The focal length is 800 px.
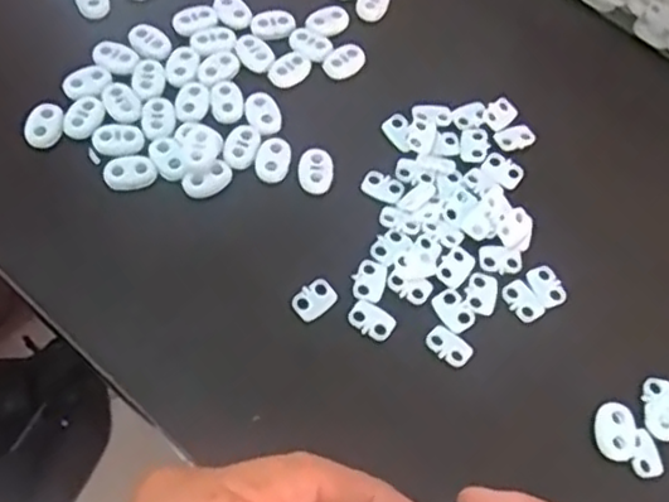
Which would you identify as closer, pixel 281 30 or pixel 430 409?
pixel 430 409

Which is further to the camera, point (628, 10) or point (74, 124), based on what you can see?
point (628, 10)

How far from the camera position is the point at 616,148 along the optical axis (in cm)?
39.1

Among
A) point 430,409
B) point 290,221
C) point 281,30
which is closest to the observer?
point 430,409

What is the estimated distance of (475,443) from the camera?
0.314 m

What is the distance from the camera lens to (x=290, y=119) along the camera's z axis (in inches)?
14.76

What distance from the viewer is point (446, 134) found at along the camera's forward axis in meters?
0.380

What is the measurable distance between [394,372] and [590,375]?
79 millimetres

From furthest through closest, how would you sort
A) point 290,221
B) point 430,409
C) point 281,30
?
point 281,30 → point 290,221 → point 430,409

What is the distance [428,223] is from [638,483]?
13.3cm

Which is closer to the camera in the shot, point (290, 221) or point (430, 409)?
point (430, 409)

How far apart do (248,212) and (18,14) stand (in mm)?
304

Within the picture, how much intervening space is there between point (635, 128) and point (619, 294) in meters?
0.098

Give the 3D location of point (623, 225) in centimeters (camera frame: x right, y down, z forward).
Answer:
(13.2, -1.2, 36.9)

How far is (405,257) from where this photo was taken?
0.344 metres

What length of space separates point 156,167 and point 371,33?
135 millimetres

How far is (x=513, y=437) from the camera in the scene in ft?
1.036

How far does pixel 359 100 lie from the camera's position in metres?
0.383

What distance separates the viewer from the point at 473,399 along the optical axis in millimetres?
321

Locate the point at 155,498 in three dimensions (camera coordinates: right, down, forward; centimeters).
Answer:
(-4.9, 6.8, 22.0)

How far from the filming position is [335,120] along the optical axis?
14.77 inches

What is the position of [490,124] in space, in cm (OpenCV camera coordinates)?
(7.5, -6.1, 38.6)

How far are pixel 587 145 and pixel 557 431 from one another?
0.146m
